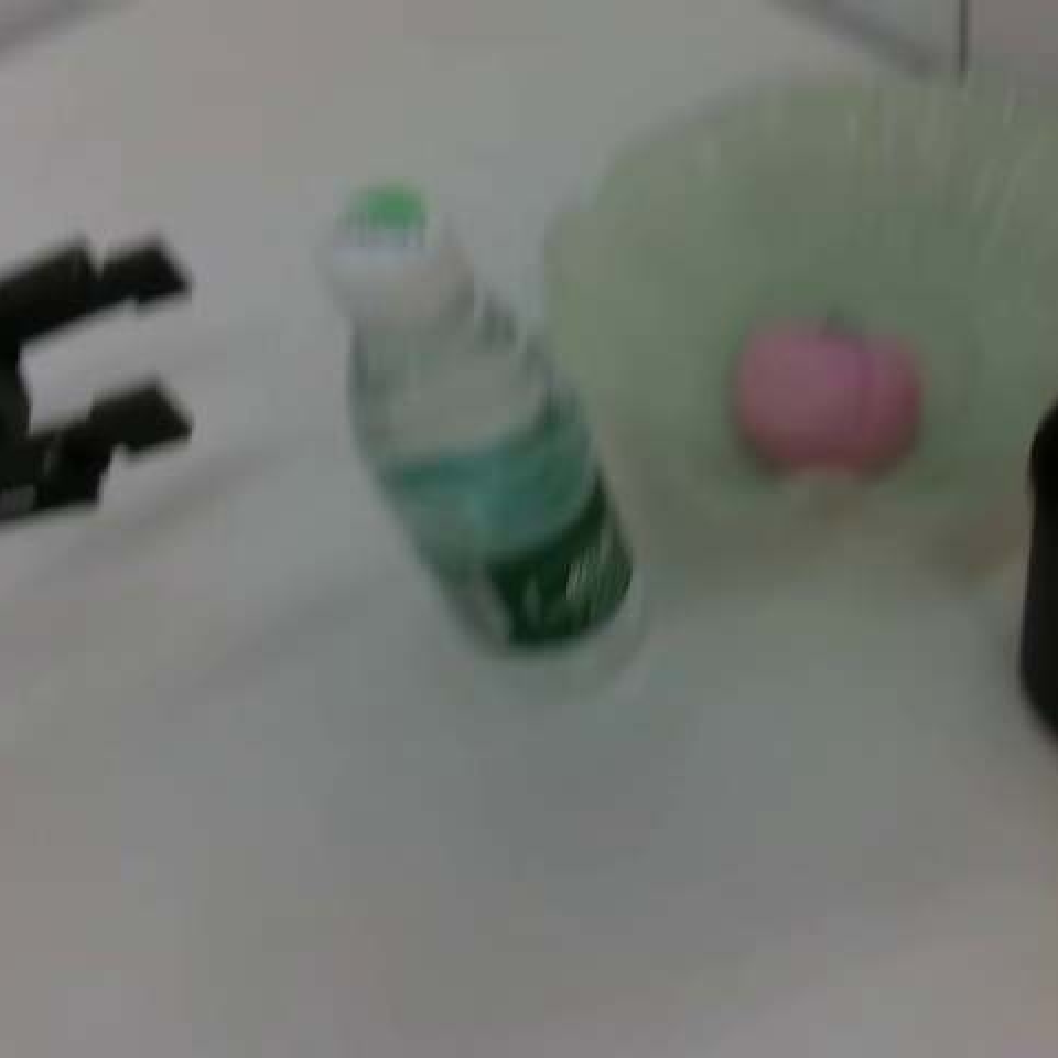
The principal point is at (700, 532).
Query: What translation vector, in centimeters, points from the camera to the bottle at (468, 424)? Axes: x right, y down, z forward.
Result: (-5.8, -2.7, 33.3)
